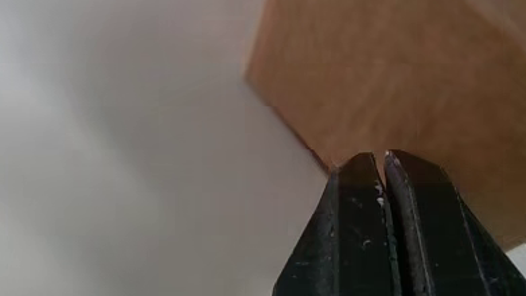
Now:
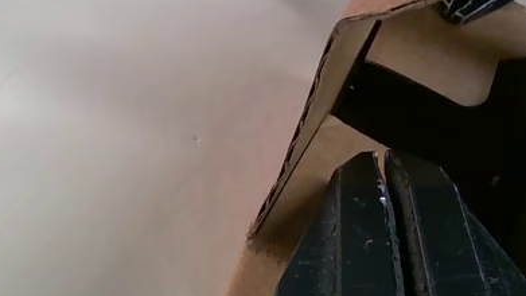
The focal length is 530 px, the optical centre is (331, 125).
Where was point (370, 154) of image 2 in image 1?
on the gripper
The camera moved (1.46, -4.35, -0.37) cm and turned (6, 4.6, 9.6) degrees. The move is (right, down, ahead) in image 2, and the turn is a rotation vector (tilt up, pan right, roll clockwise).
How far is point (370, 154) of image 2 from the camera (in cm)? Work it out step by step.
Match in image 1: it moves with the camera, so can't triangulate
Depth by eye ≈ 9.0 cm
